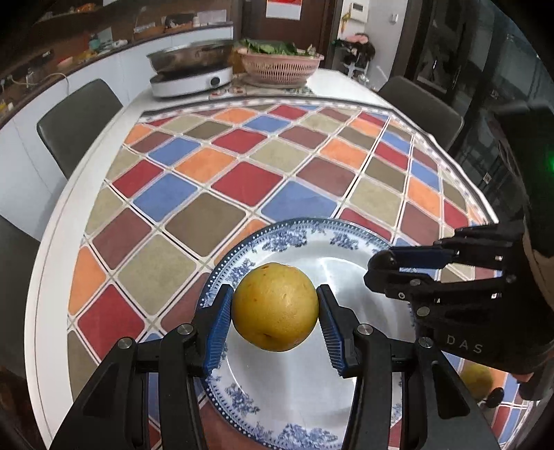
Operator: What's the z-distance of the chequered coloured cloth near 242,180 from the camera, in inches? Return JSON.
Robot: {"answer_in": 10.2}
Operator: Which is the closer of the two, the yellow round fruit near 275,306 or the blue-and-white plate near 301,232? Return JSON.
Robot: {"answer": "yellow round fruit"}
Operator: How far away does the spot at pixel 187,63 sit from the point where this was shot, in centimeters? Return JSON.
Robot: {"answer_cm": 37.3}
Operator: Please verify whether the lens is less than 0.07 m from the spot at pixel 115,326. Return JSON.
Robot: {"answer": false}
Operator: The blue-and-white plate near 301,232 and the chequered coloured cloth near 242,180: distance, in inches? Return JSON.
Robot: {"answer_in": 4.2}
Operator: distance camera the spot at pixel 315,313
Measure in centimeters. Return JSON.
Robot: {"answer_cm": 10.1}
